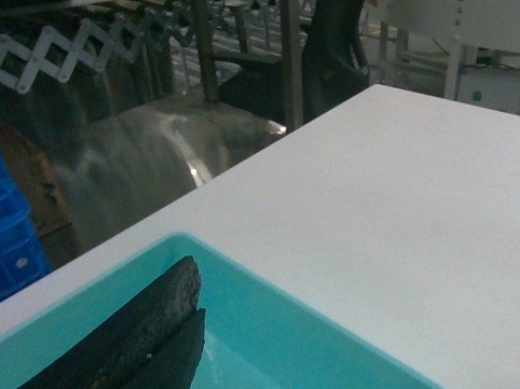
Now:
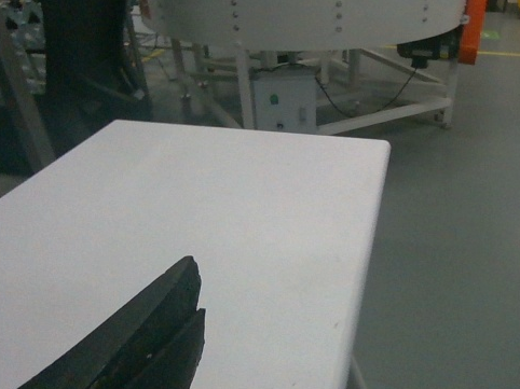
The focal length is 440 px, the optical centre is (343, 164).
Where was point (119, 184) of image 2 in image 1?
[390, 133]
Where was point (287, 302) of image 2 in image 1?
out of view
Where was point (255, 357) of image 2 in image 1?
out of view
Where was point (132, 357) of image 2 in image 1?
on the gripper
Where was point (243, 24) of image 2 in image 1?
[466, 19]
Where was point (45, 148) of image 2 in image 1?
[299, 101]
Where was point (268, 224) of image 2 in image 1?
out of view
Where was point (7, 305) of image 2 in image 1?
[330, 198]
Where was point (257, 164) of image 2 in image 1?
[507, 140]
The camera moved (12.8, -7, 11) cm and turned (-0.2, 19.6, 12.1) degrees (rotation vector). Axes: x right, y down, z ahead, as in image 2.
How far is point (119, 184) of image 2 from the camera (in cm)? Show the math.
Match in image 1: (390, 133)
Lens distortion: small
Corrected for the turn = (390, 133) rotated by (0.2, -19.6, -12.1) degrees = (230, 138)
Shift in x = 230 - 119 = 111 px
Pixels from centre = 230 - 343 = -113 px
Depth = (focal length · move right - pixels from centre · move ahead) / shift = (440 · 12.8 - (-113) · 11) / 111 = (5632 - (-1243)) / 111 = 6875 / 111 = 61.9 cm
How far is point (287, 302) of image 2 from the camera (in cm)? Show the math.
Match in image 1: out of view, so can't triangulate
Depth ≈ 42.2 cm
